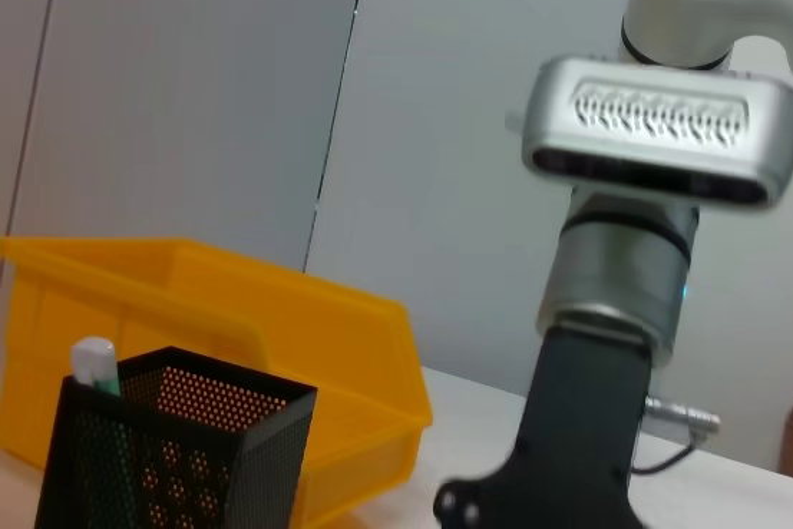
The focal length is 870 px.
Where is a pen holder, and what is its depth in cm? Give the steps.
Position in the image: (158, 445)
Endpoints: (50, 437), (307, 437)
Span in the image = 307 − 50 = 257 px
True span ≈ 9.6 cm
Distance from the camera = focal length × true span ÷ span in the image = 870 × 9.6 ÷ 257 = 32.5 cm
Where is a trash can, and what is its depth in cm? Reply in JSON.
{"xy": [287, 329], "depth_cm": 55.3}
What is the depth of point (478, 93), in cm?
93.5
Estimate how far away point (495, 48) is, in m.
0.932
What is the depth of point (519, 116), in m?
0.930
